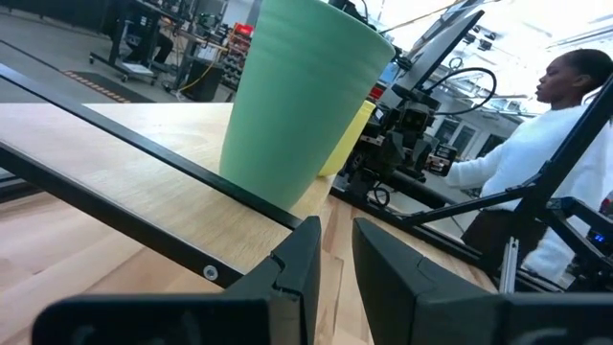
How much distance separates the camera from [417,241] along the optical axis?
31.73 inches

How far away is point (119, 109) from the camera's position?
27.1 cm

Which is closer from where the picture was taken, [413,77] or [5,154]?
[5,154]

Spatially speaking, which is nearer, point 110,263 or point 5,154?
point 5,154

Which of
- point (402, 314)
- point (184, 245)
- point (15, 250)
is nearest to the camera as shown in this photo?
point (402, 314)

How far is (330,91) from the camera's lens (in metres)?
0.174

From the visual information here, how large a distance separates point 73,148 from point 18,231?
0.732ft

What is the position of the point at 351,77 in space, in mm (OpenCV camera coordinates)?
(23, -55, 172)

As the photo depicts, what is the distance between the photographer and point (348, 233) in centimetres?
63.1

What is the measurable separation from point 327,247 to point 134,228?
42.0cm

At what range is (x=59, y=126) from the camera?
0.630ft

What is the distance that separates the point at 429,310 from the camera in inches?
2.06

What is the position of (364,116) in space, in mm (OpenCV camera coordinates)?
(61, -66, 343)

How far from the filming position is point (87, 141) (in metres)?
0.188

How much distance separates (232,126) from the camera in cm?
20.7

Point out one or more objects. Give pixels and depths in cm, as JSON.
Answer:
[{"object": "green cup", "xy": [298, 105], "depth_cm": 17.8}]

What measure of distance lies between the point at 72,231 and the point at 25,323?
125mm
